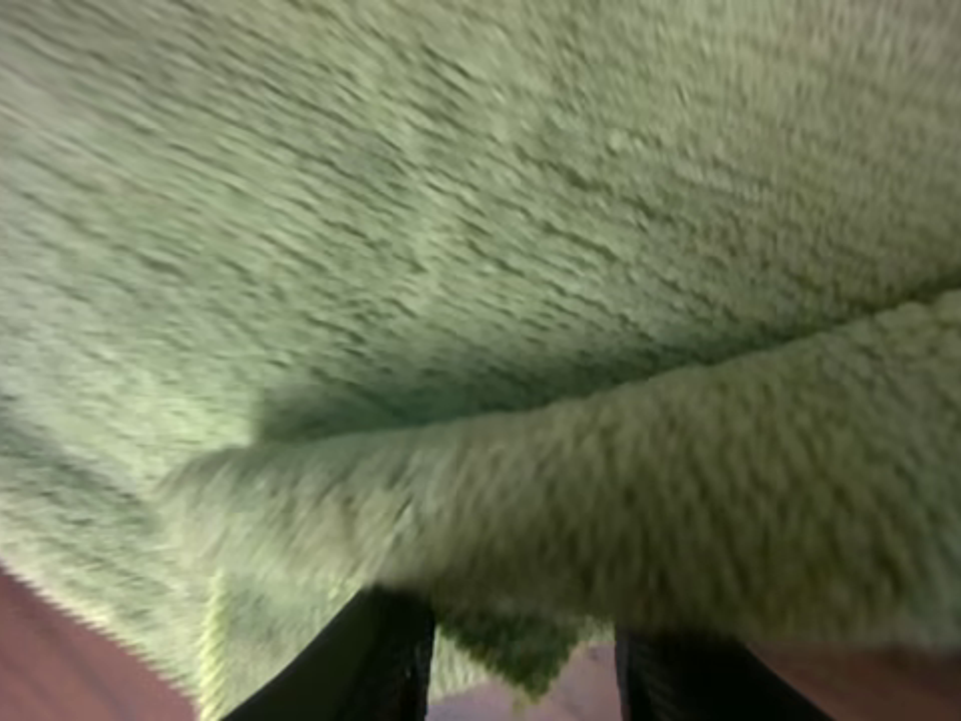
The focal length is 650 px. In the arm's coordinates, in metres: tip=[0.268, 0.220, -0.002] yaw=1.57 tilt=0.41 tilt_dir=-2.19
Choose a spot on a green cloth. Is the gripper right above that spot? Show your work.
Green cloth: at (637, 299)
Where the gripper would land: (513, 596)
Offset right in the image ≈ 0.015 m
Offset up in the image ≈ 0.043 m
Image right, in the arm's axes = (cos(yaw), sin(yaw)) = (cos(1.57), sin(1.57)) = (0.001, 1.000)
Image up, in the arm's axes = (-sin(yaw), cos(yaw)) = (-1.000, 0.001)
Move = offset right · image right + offset up · image up = 0.015 · (0.001, 1.000) + 0.043 · (-1.000, 0.001) = (-0.043, 0.015) m
Goal = tip + move = (0.268, 0.220) + (-0.043, 0.015) = (0.225, 0.235) m
Length of the move = √((-0.043)² + 0.015²) = 0.046 m
Lined up (within 0.02 m)? 0.046 ≥ 0.02, so no
